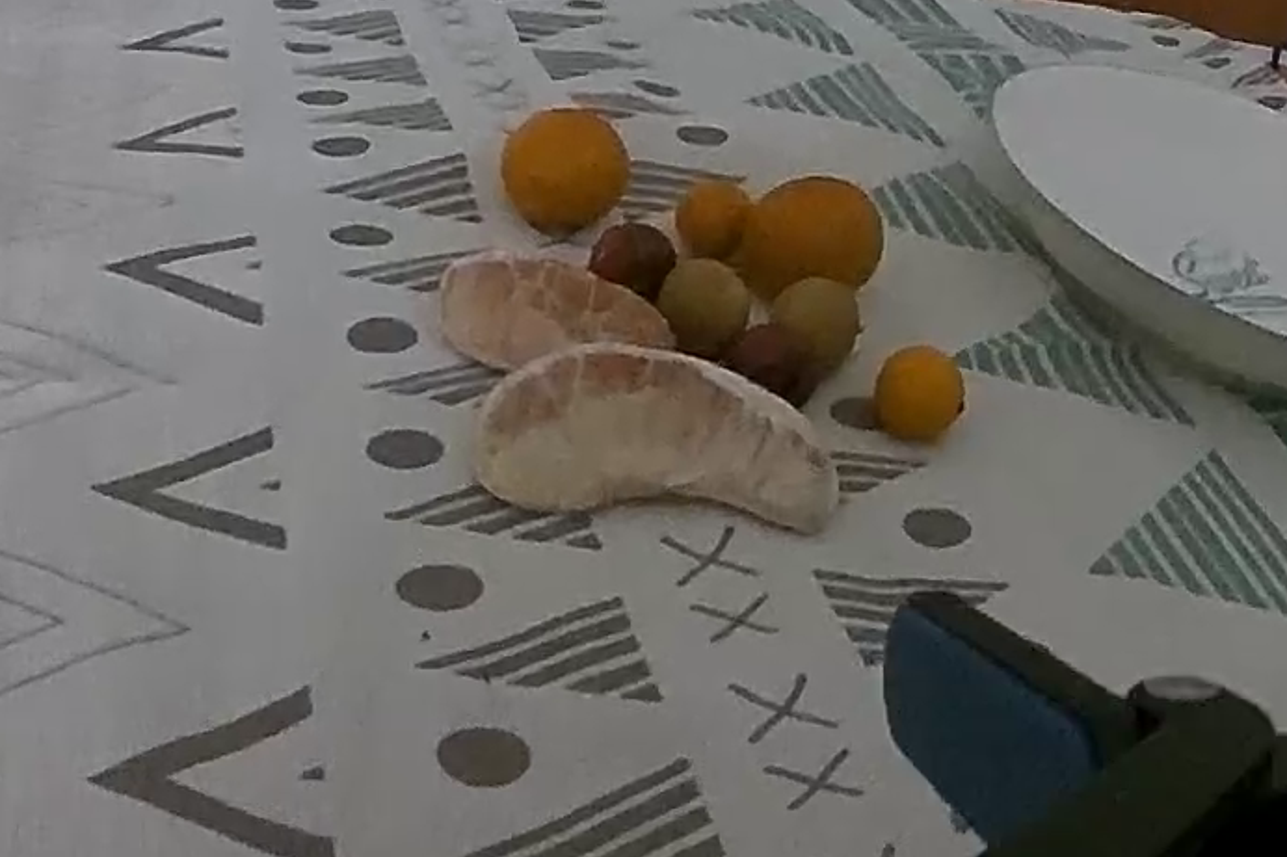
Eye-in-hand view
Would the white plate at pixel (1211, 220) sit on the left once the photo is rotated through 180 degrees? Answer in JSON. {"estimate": "yes"}
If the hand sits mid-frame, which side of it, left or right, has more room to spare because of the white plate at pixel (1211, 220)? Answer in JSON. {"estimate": "left"}
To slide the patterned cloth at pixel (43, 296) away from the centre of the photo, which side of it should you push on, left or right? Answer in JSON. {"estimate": "right"}
